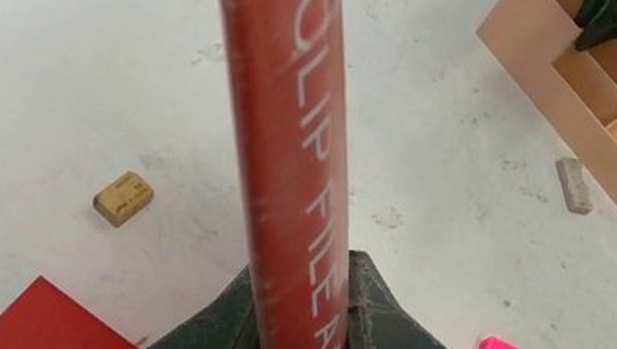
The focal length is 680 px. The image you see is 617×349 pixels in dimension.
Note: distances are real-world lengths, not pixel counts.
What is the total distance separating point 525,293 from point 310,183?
19.23 inches

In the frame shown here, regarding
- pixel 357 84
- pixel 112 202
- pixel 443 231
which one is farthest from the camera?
pixel 357 84

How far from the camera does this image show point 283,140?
0.07m

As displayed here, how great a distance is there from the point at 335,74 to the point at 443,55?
23.79 inches

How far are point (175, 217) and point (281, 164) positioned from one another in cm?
39.2

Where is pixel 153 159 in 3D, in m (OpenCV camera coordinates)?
(-0.106, -0.010, 0.473)

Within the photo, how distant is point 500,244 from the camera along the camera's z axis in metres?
0.54

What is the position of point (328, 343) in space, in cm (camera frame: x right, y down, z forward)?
(0.3, 2.2, 9.0)

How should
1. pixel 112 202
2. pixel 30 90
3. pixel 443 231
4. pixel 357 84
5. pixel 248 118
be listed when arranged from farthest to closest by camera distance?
pixel 357 84 > pixel 443 231 > pixel 30 90 > pixel 112 202 > pixel 248 118

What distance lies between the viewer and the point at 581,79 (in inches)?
24.83

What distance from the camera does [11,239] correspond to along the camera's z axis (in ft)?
1.34

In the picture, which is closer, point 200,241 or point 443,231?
point 200,241

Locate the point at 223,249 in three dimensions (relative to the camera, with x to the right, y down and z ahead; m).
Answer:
(-0.056, 0.050, 0.454)

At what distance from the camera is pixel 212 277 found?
1.445 ft

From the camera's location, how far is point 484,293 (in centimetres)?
50.9

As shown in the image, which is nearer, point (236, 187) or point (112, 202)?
point (112, 202)

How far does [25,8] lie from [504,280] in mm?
414

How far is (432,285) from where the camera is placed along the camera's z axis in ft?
1.63

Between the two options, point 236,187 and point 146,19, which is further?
point 146,19

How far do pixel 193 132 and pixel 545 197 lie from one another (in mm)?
313

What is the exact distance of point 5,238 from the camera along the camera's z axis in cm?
40.8

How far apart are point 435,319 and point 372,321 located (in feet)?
1.31

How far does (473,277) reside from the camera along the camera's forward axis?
51.5cm
